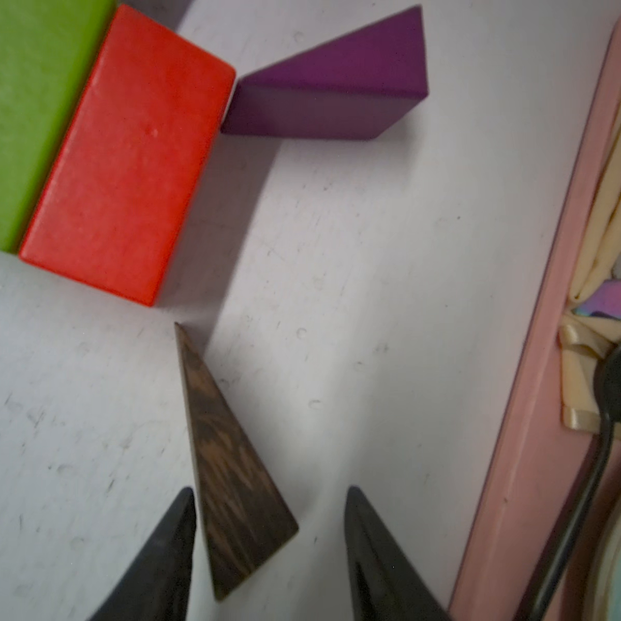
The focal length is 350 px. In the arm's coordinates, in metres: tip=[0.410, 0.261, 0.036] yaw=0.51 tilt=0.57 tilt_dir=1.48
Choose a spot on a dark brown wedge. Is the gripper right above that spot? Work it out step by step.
Dark brown wedge: pixel (228, 472)
Where the gripper would land: (273, 505)
Offset right in the picture ≈ -0.013 m
Offset up in the picture ≈ 0.013 m
Picture right, in the arm's axes = (cos(yaw), sin(yaw)) = (cos(0.51), sin(0.51)) = (0.873, 0.488)
Picture up, in the arm's axes = (-sin(yaw), cos(yaw)) = (-0.488, 0.873)
Move = offset right × picture right + offset up × picture up = -0.013 × (0.873, 0.488) + 0.013 × (-0.488, 0.873) = (-0.018, 0.005) m
New position = tip + move = (0.410, 0.261) + (-0.018, 0.005) = (0.392, 0.266) m
Distance to move = √((-0.018)² + 0.005²) = 0.019 m
Lined up (within 0.02 m)? 0.019 < 0.02, so yes
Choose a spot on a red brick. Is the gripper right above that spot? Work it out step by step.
Red brick: pixel (127, 156)
Where the gripper would land: (273, 505)
Offset right in the picture ≈ -0.037 m
Offset up in the picture ≈ 0.083 m
Picture right, in the arm's axes = (cos(yaw), sin(yaw)) = (cos(0.51), sin(0.51)) = (0.873, 0.488)
Picture up, in the arm's axes = (-sin(yaw), cos(yaw)) = (-0.488, 0.873)
Move = offset right × picture right + offset up × picture up = -0.037 × (0.873, 0.488) + 0.083 × (-0.488, 0.873) = (-0.073, 0.054) m
New position = tip + move = (0.410, 0.261) + (-0.073, 0.054) = (0.337, 0.315) m
Distance to move = √((-0.073)² + 0.054²) = 0.091 m
Lined up (within 0.02 m)? 0.091 ≥ 0.02, so no
